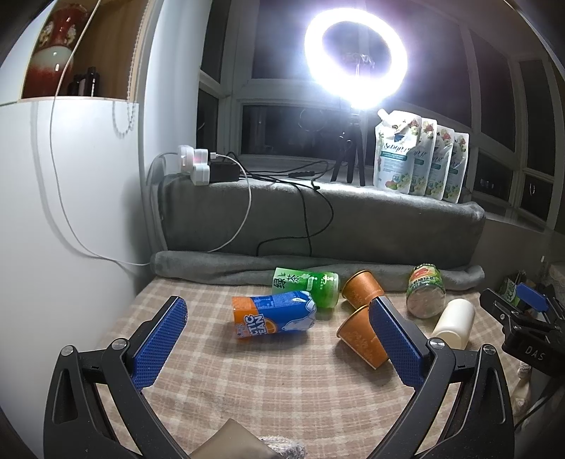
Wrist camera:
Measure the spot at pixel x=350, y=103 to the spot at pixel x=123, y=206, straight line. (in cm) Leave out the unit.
55.6
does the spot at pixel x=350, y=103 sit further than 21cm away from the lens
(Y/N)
Y
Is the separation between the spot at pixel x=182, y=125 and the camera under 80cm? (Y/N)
Y
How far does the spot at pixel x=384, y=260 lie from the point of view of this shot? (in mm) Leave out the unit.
447
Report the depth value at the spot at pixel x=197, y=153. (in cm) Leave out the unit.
39.7
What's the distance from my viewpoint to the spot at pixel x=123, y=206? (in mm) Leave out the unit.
369
